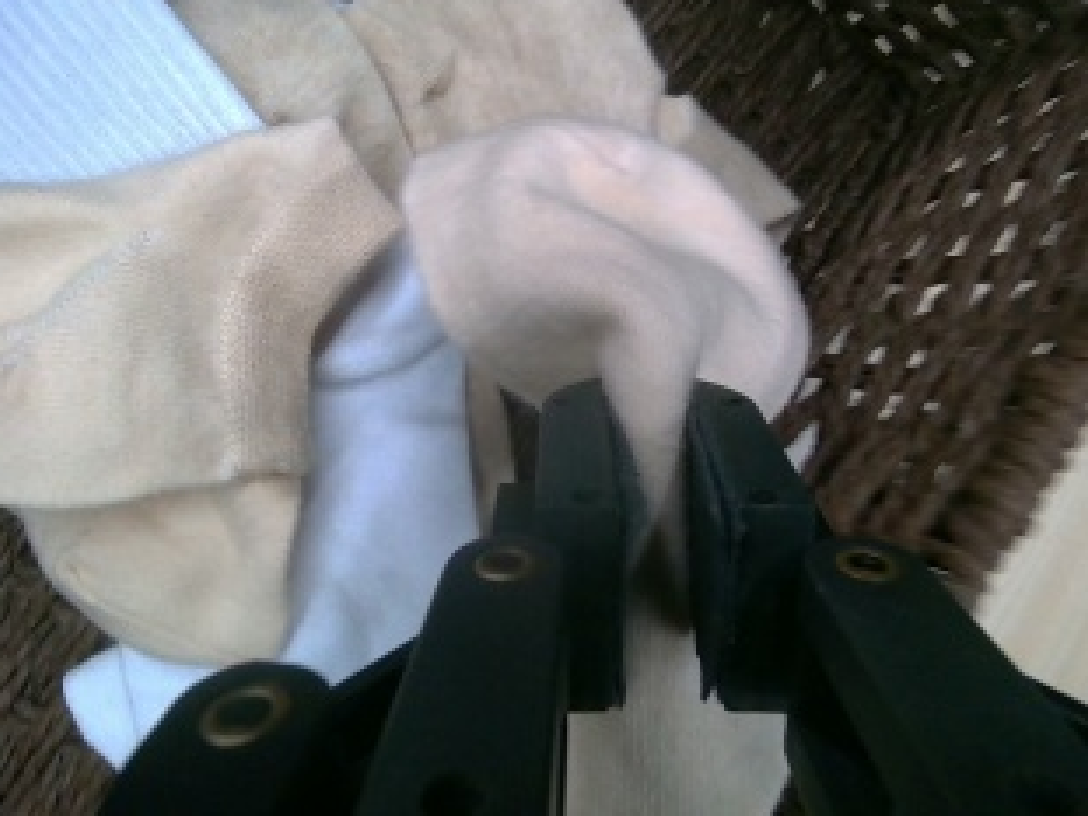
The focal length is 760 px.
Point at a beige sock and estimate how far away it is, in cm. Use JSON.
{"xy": [92, 313], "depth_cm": 12.9}
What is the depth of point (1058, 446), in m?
0.110
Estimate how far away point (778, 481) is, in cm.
8.0
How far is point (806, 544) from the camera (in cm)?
7.6
